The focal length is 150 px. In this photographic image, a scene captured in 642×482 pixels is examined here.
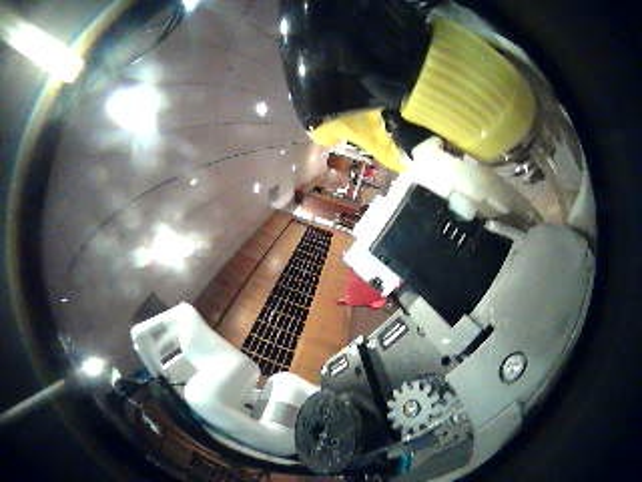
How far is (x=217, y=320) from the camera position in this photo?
2171mm

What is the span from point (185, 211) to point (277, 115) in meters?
2.75

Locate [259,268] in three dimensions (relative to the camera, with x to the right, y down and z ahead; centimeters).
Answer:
(-131.3, 66.7, 322.0)

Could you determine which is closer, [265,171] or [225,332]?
[225,332]

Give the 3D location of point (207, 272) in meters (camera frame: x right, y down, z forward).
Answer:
(-2.186, 0.671, 2.547)

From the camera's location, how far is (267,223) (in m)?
4.24

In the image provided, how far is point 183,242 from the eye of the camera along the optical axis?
6.113 ft

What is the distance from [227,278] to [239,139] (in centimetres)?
266.7

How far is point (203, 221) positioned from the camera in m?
2.17

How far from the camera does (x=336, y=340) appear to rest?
8.156ft

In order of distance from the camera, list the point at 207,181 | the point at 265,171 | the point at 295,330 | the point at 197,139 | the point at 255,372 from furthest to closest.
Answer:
1. the point at 265,171
2. the point at 295,330
3. the point at 207,181
4. the point at 197,139
5. the point at 255,372

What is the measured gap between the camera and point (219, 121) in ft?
5.40

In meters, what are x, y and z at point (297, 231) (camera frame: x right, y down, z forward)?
(-0.612, -0.168, 4.347)

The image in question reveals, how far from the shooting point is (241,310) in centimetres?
248.8

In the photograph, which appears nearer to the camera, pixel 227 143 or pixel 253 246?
pixel 227 143

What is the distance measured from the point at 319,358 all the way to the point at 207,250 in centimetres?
278.4

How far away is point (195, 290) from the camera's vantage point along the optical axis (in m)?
2.30

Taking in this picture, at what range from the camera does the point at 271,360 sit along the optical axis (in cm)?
204.3

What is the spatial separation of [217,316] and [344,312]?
2.41 meters

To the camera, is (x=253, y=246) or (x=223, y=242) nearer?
(x=223, y=242)

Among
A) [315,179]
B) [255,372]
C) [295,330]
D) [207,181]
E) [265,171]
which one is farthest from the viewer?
[315,179]

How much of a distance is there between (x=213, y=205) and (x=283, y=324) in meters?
2.44

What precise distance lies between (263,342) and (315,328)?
972 mm
